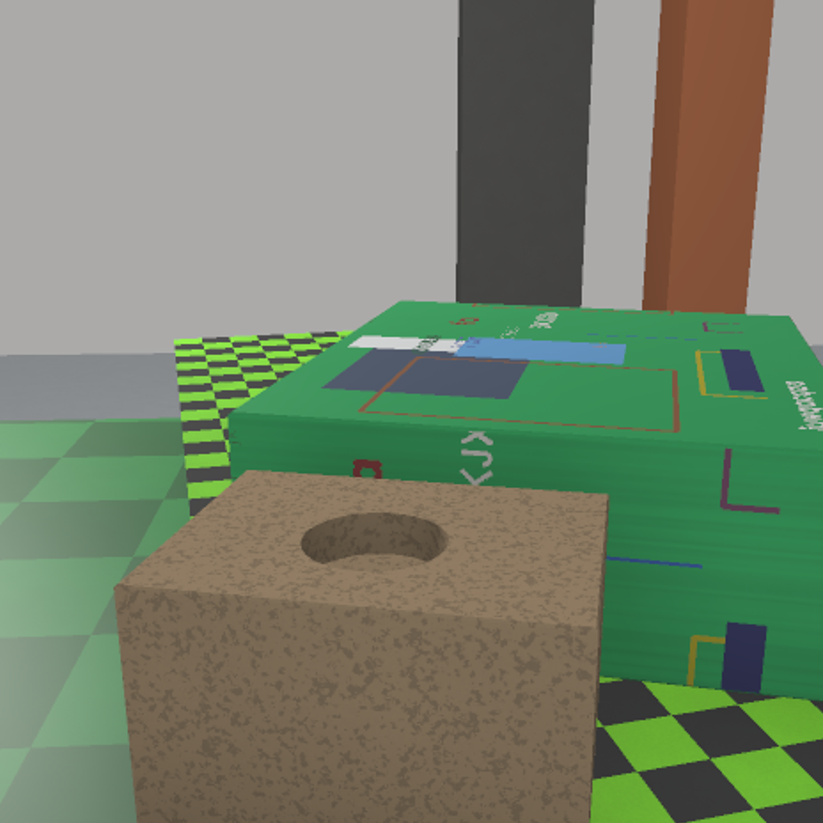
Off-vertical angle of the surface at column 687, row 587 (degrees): 0
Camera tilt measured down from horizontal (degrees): 16
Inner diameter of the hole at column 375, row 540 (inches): 1.2
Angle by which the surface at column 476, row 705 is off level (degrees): 90
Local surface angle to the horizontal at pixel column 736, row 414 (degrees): 0
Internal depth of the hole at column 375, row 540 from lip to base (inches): 0.4
